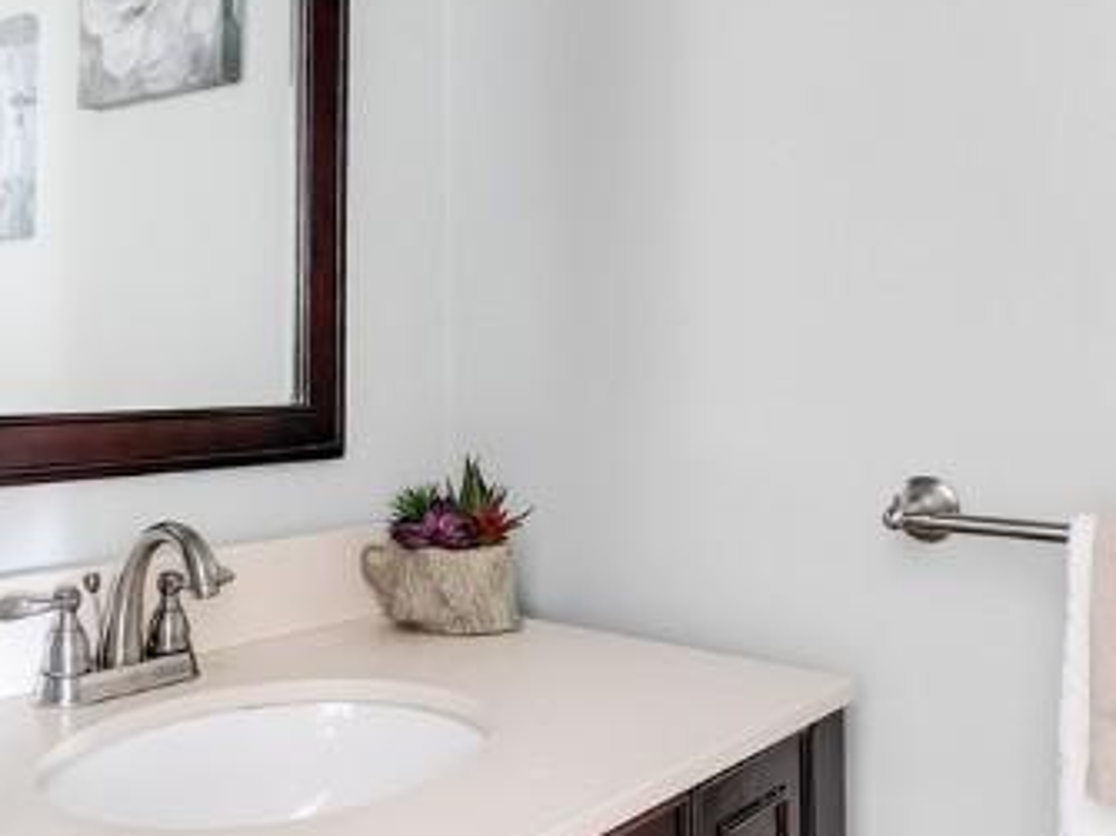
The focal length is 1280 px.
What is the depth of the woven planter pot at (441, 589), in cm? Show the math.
Edges: (365, 584), (520, 591)
Physical span ≈ 17.4 cm
Span in the image = sqrt((520 - 365)^2 + (591 - 584)^2) = 155 px
Depth = focal length * physical span / span in the image = 1280 * 17.4 / 155 = 143.7 cm
